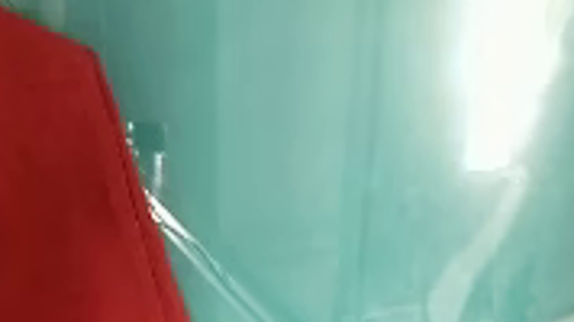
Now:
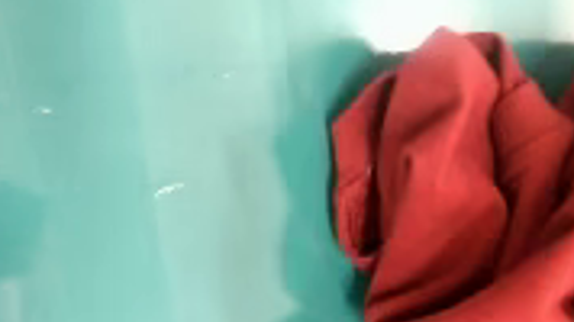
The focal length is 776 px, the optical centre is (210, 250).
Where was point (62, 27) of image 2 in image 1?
out of view
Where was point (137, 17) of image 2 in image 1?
out of view
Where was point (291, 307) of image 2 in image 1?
out of view
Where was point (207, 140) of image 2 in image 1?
out of view
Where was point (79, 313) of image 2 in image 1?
out of view
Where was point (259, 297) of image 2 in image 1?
out of view
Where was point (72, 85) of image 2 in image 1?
out of view
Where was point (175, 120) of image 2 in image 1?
out of view
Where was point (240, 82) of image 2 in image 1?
out of view
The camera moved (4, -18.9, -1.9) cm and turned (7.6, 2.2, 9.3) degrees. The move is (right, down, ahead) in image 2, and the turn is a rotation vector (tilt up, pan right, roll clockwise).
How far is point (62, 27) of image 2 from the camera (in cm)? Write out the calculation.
Same point in image 1: out of view, so can't triangulate
Estimated depth: about 26.5 cm
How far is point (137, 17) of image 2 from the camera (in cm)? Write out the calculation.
Same point in image 1: out of view, so can't triangulate
Estimated depth: about 27.5 cm
